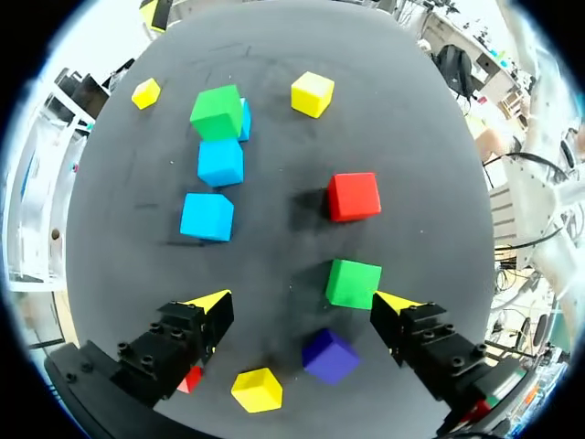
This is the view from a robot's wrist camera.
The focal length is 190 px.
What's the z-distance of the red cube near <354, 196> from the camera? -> 12.6 cm
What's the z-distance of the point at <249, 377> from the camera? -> 11.9 cm
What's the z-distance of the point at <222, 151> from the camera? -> 12.8 cm
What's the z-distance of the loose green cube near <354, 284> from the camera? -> 11.7 cm
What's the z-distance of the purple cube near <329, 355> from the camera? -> 10.8 cm
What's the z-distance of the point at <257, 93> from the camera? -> 17.3 cm
